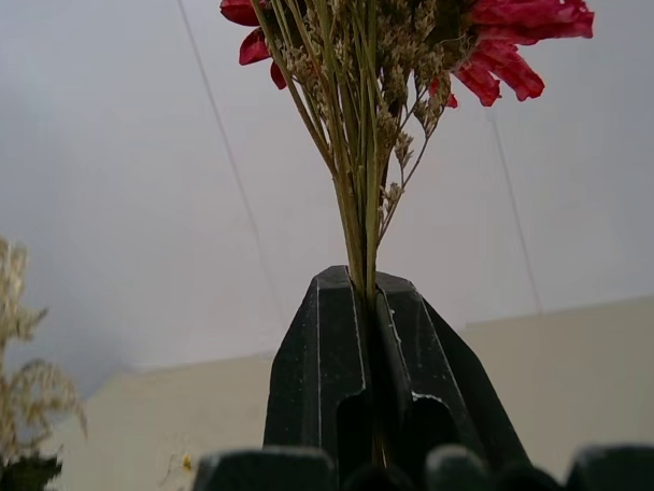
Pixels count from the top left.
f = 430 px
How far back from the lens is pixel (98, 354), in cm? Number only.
91.6
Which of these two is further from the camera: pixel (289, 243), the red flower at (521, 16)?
pixel (289, 243)
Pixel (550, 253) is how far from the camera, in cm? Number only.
55.3
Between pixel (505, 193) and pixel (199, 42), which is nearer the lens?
pixel (505, 193)
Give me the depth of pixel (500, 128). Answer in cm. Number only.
53.1
